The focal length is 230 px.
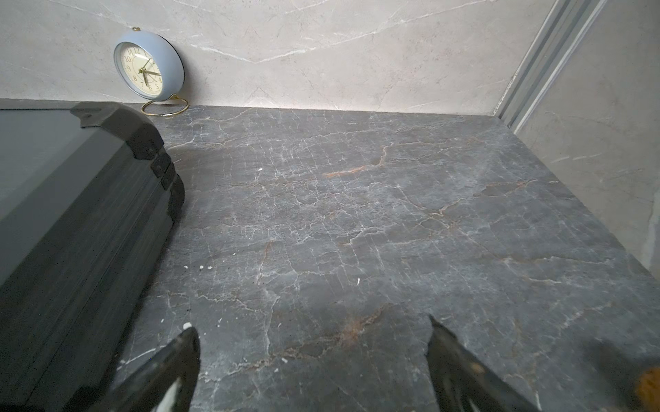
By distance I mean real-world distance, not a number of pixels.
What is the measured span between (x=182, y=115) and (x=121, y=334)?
12.69 inches

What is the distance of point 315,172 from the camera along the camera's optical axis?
0.29 meters

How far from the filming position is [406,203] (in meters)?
0.26

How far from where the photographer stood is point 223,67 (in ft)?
1.29

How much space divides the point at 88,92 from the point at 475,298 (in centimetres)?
68.0

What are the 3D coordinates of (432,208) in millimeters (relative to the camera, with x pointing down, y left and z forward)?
(2, -127, 259)

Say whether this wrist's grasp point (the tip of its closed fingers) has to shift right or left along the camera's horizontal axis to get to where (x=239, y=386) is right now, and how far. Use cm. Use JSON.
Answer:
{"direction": "left", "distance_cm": 5.1}

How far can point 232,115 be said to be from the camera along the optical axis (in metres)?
0.39

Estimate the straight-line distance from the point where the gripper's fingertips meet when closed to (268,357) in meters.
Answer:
0.09

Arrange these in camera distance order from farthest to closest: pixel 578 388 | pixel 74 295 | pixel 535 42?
1. pixel 535 42
2. pixel 578 388
3. pixel 74 295

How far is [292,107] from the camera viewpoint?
1.418 ft

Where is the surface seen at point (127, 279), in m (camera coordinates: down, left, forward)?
(0.050, 0.139, 0.168)

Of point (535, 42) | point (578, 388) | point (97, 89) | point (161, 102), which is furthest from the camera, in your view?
point (97, 89)

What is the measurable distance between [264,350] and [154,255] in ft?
0.40

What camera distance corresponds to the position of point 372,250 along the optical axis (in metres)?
0.22

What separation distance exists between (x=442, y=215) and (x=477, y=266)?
2.34 inches

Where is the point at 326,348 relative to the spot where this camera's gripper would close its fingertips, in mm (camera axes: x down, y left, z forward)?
(43, -5, 68)

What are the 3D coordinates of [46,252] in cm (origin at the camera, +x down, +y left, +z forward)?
(2.1, 13.7, 11.6)

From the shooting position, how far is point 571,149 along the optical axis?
342 mm

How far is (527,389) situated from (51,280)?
0.28m

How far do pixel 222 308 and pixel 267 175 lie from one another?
15.5 centimetres

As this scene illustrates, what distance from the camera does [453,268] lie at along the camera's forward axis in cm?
20.9

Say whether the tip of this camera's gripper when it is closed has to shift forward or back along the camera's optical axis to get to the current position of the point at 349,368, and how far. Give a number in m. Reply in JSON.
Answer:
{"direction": "forward", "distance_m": 0.060}

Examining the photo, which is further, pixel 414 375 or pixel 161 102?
pixel 161 102

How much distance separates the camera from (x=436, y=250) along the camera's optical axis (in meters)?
0.22

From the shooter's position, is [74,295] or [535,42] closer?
[74,295]
